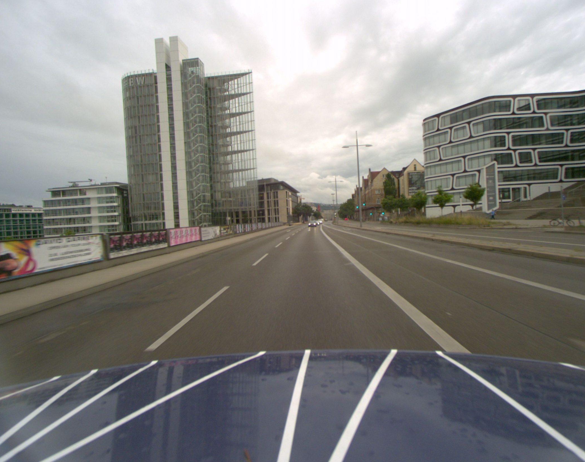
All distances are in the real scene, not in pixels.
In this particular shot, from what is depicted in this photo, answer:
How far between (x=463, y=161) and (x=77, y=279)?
213ft

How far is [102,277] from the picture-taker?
8.24m

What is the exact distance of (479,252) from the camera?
1023cm

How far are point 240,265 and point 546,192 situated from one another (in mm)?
64916

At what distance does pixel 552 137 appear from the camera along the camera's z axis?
50599 mm

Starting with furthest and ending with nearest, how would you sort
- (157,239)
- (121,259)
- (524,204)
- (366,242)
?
1. (524,204)
2. (366,242)
3. (157,239)
4. (121,259)

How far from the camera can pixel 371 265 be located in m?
8.60

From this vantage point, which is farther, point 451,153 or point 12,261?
point 451,153

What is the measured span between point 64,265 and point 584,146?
256 feet

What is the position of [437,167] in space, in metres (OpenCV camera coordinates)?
(34.44, -15.05, 57.87)

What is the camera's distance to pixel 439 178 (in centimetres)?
5769

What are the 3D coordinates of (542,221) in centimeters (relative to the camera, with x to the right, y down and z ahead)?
(2816, -106, 2690)

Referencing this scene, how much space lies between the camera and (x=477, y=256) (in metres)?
9.33

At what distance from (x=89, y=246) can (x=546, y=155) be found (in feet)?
262

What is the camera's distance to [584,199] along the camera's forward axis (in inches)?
1235

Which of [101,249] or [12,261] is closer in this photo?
[12,261]

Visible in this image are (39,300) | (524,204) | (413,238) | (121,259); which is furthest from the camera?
(524,204)

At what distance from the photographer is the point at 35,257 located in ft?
22.3

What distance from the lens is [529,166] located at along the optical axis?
48.1 meters

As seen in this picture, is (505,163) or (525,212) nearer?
(525,212)

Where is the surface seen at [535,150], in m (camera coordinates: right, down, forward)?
(49.09, -16.20, 47.83)

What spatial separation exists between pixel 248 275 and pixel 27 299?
4919 mm

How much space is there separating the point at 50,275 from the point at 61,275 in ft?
1.18
